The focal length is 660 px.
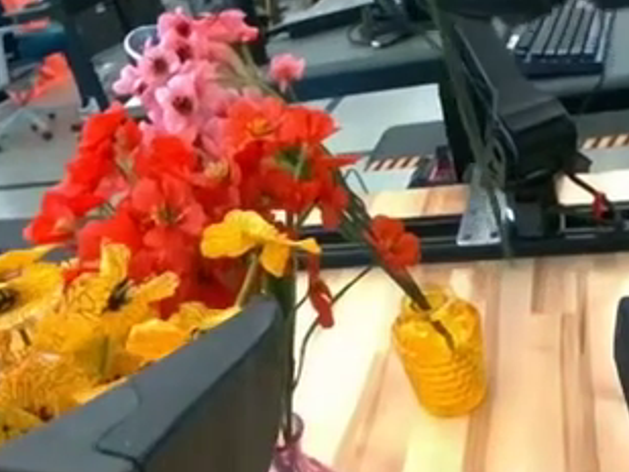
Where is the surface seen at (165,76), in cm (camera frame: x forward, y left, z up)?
(40.1, 8.7, 9.5)

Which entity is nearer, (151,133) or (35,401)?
(35,401)

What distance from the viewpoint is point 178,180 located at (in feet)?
0.936

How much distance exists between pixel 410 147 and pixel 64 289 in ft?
9.564

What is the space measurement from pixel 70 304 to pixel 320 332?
518 mm

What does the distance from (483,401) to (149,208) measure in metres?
0.359

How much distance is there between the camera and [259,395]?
91mm

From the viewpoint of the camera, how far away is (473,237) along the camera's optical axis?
0.713m

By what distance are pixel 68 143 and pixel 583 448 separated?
4.429 m

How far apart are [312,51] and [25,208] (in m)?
2.936

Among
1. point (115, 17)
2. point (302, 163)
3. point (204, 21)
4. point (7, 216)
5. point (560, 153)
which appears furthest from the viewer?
point (115, 17)

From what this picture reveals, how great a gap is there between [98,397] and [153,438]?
1.3 centimetres

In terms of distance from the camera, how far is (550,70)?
37.08 inches

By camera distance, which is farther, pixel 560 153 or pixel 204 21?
pixel 560 153

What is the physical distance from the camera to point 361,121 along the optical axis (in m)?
3.494

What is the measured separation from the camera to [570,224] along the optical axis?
0.695 meters

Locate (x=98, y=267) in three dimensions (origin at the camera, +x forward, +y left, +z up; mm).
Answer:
(189, 58, -8)

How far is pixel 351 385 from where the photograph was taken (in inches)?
23.68

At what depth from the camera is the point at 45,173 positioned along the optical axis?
4046 millimetres

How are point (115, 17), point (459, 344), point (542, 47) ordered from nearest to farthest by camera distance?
point (459, 344) < point (542, 47) < point (115, 17)

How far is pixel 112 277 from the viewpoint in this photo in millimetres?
187

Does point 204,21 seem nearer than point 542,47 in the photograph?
Yes

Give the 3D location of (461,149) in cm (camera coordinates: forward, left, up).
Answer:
(98.4, -22.5, 13.2)
